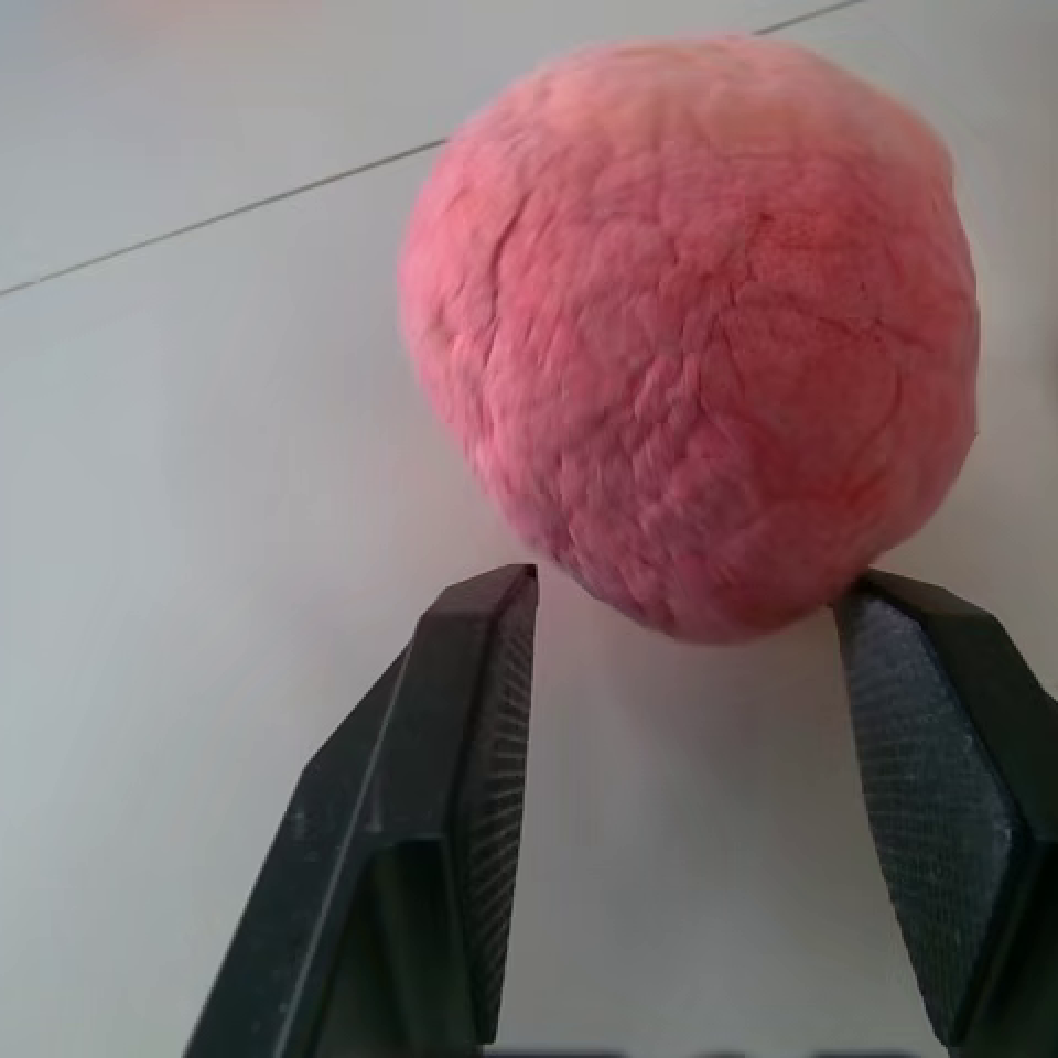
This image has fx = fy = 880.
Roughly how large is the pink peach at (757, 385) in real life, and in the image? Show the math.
True size ≈ 6.1 cm
Opposite edges: (551, 62), (869, 562)
Apparent size = √((869 − 551)² + (562 − 62)²) = 593 px
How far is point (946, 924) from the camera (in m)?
0.070
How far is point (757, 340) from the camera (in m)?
0.076
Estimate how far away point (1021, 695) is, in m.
0.070
